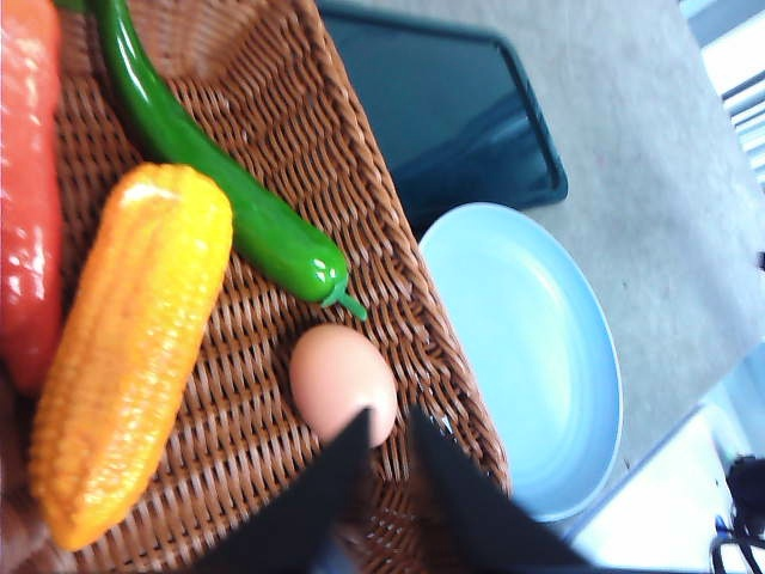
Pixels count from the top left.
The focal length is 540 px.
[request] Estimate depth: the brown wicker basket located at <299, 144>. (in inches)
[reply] approx. 10.9 inches
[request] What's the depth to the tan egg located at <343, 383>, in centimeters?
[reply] approx. 23.1 centimeters
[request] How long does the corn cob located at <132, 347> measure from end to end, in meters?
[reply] approx. 0.133 meters
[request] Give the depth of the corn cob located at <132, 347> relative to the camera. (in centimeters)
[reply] approx. 17.7 centimeters
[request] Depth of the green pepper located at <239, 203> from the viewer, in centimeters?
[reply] approx. 24.0 centimeters
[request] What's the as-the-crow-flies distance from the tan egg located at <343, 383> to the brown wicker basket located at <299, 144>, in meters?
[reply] approx. 0.125 meters
